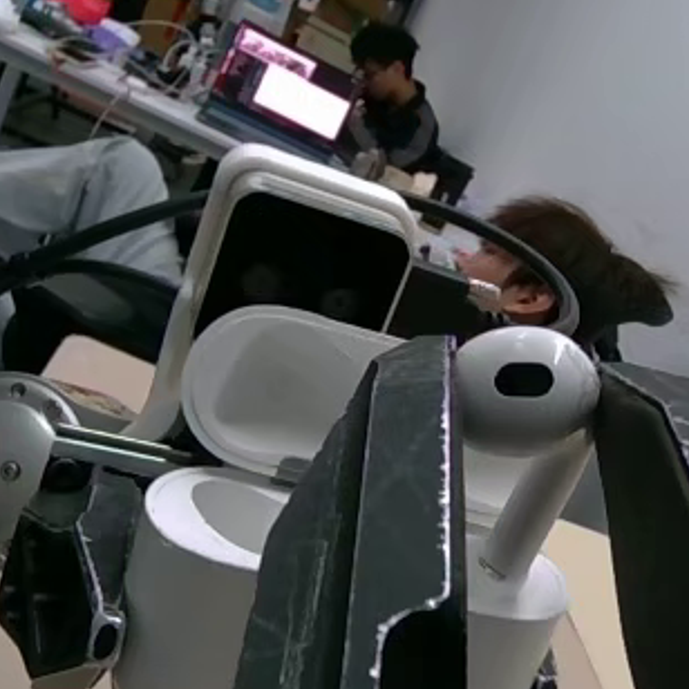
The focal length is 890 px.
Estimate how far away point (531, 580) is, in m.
0.121
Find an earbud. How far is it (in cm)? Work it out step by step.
Pixel: (529, 385)
Opposite edges: (526, 327), (526, 455)
Span in the image = 455 - 327 = 128 px
Actual span ≈ 1.4 cm
Depth = focal length · actual span / span in the image = 890 · 1.4 / 128 = 9.7 cm
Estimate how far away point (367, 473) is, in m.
0.069
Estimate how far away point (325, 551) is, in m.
0.063
